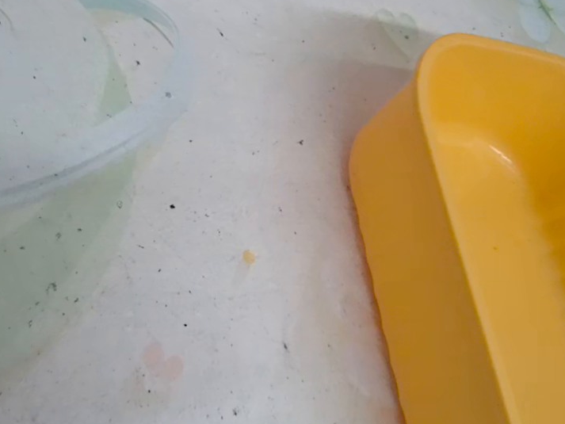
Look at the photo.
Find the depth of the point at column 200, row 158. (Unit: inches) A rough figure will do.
10 in
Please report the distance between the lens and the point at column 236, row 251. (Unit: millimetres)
236 mm
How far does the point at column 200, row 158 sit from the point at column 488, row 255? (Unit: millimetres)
180 mm
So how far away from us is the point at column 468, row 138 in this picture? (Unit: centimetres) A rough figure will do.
34 cm
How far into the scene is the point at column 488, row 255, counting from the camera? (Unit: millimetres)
323 mm
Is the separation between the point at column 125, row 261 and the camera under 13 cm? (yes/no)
no
